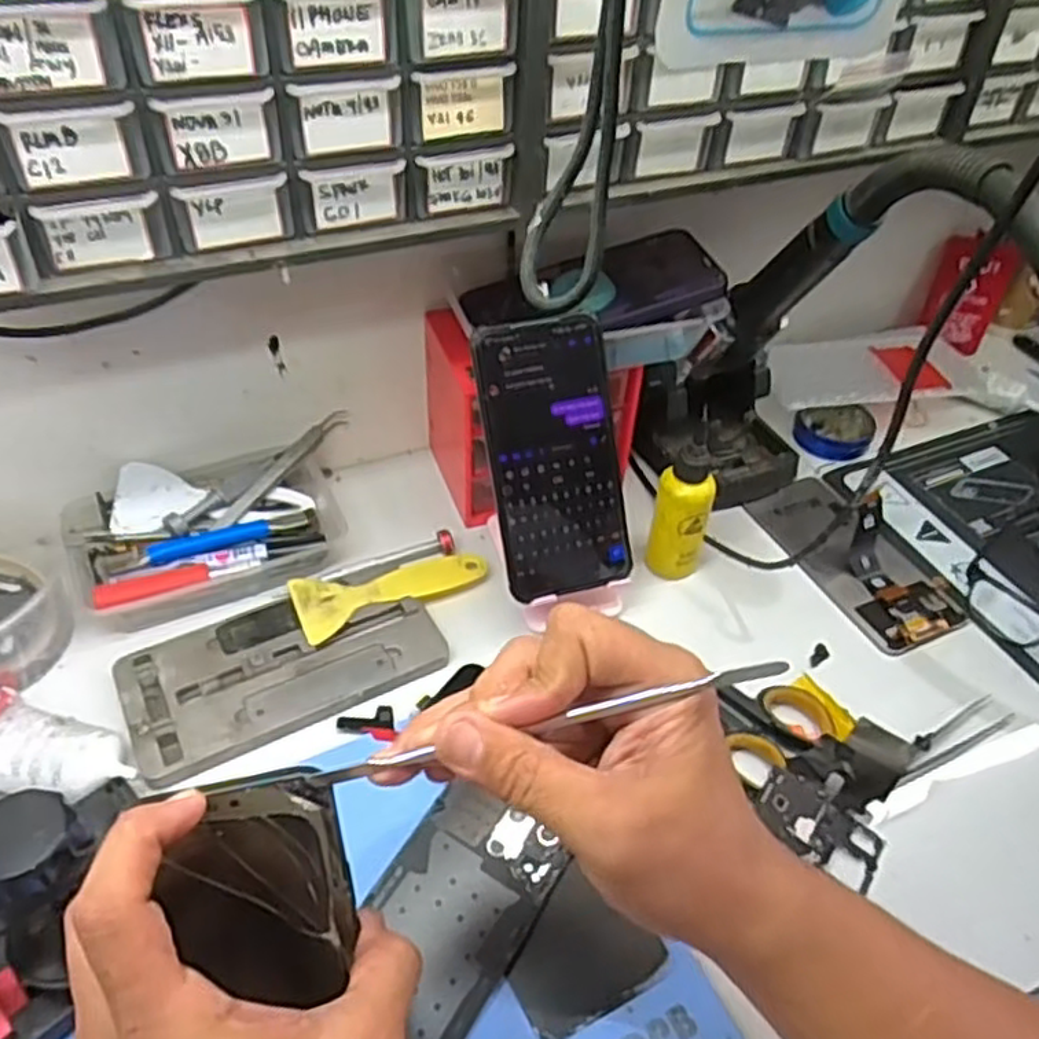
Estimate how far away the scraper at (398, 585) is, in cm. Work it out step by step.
Opposite edges: (300, 627), (482, 559)
Real span: about 12.5 cm
Span in the image = sqrt((482 - 300)^2 + (627 - 559)^2) = 194 px
Focal length: about 850 px
Depth = focal length * real span / span in the image = 850 * 12.5 / 194 = 54.8 cm
